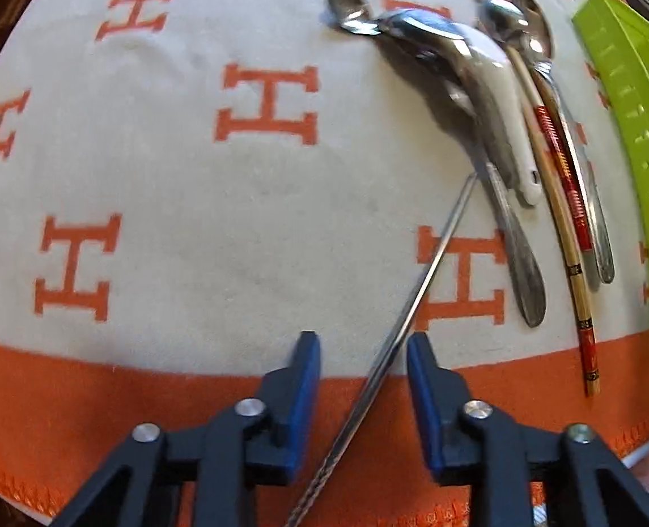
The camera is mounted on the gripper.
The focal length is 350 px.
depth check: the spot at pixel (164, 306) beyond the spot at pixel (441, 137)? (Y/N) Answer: N
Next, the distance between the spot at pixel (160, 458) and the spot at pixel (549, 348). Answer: 7 inches
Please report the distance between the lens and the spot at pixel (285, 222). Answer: 5 inches
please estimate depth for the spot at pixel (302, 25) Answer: 6 inches
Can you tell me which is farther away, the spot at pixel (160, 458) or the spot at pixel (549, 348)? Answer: the spot at pixel (549, 348)
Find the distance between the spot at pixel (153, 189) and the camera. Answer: 5 inches
